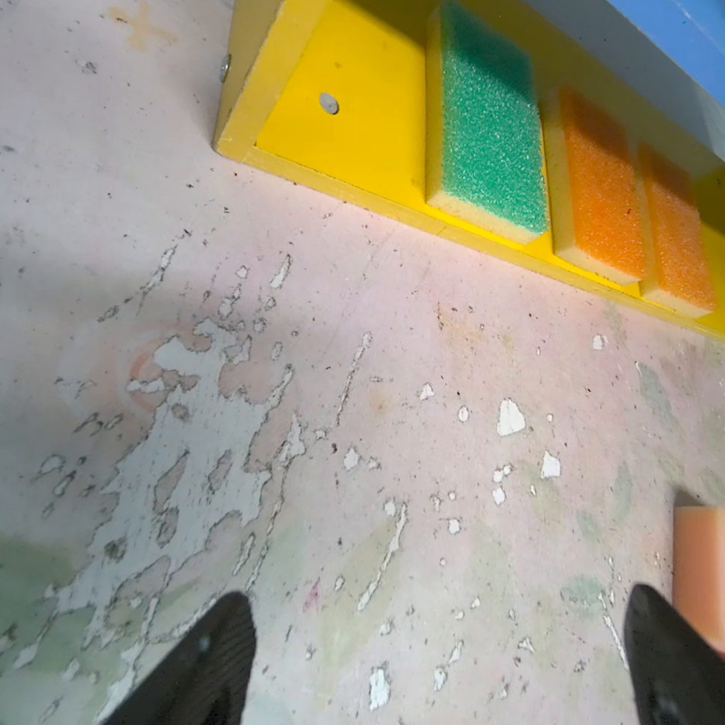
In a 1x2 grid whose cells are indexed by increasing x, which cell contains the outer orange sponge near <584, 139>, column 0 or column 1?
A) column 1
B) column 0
A)
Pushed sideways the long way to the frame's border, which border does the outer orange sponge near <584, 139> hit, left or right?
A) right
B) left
B)
